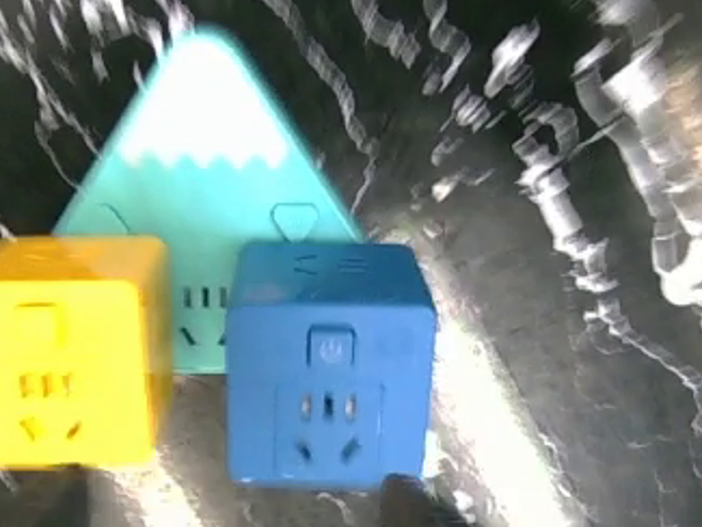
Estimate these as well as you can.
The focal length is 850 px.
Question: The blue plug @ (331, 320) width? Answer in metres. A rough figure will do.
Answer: 0.06 m

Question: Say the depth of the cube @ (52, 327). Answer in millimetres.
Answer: 240 mm

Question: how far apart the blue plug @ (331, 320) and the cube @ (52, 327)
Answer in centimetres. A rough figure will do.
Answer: 8 cm

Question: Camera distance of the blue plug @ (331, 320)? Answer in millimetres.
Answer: 232 mm

